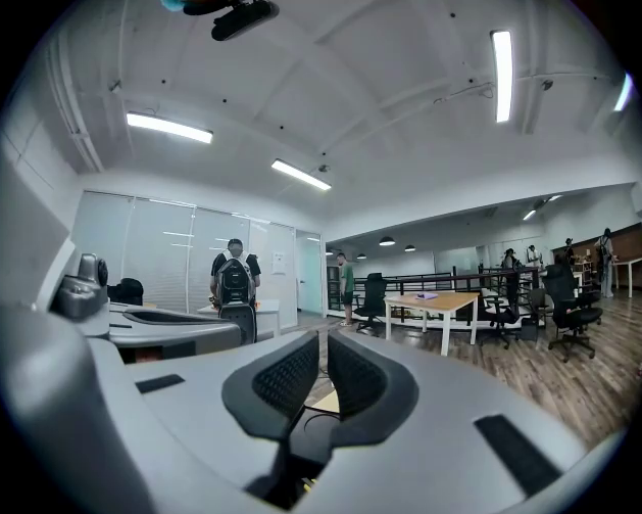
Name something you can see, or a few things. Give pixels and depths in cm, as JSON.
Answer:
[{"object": "table", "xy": [433, 301], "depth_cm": 162.1}]

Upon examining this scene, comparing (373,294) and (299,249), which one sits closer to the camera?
(373,294)

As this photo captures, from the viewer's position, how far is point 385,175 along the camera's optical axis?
329.7 centimetres

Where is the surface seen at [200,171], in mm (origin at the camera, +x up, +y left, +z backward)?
(1705, 2409, -2392)

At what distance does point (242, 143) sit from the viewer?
2.36 metres

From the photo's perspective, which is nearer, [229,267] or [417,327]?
[229,267]

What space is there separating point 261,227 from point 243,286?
6.583ft

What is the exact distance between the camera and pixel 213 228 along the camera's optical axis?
2.53m

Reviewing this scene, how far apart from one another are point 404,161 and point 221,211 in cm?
405.4

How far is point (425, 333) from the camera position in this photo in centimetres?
227.2

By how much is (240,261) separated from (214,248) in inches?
58.33

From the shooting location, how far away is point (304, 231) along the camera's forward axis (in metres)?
4.10

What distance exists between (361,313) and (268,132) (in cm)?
379.9

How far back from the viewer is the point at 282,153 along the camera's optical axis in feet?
9.08

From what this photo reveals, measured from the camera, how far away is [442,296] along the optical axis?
1.82 m

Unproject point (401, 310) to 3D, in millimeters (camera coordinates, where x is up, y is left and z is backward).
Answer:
(-1116, -1685, -2915)

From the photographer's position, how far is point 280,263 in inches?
134.88

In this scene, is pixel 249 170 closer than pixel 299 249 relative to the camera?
Yes
